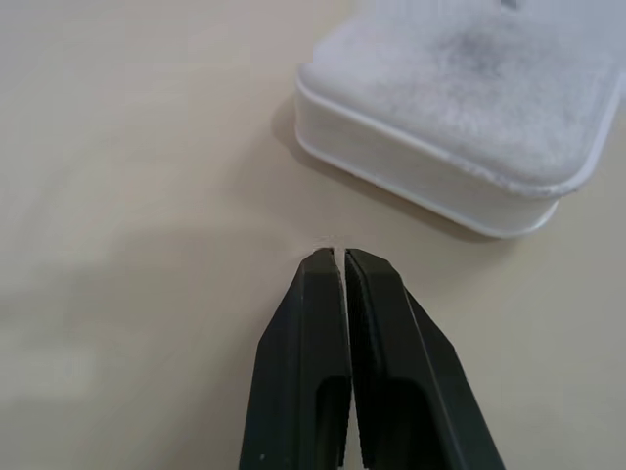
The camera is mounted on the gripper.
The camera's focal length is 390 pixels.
> If I'm looking through this camera, how far away is the spot at 424,191? Round it.
Roughly 11 centimetres.
> please estimate depth for the spot at 567,173
Round it.
Roughly 9 centimetres.
> Tell me the distance between the camera and the spot at 521,169. Round it.
Roughly 9 centimetres.
> Find which of the spot at 341,144 and the spot at 376,355 lies farther from the camera.
The spot at 341,144.
> What's the range from the camera to the spot at 606,70? Round it.
Roughly 10 centimetres.
> Quick one: depth of the spot at 460,248? Round it.
Roughly 11 centimetres.
